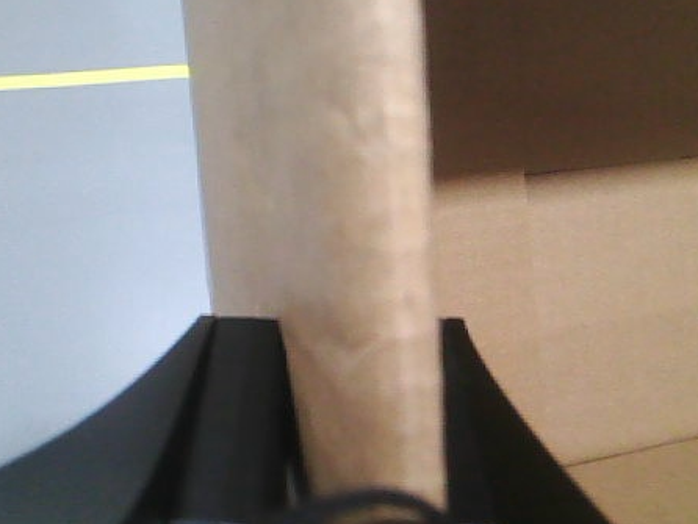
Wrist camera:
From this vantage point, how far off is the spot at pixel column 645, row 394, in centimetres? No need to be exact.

35 centimetres

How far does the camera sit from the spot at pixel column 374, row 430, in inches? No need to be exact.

3 inches

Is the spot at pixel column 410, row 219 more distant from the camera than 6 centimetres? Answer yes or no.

yes

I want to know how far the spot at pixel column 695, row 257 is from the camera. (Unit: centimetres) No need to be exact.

36 centimetres

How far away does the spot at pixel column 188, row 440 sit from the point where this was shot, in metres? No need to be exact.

0.08 metres

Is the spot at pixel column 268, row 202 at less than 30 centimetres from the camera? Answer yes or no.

yes

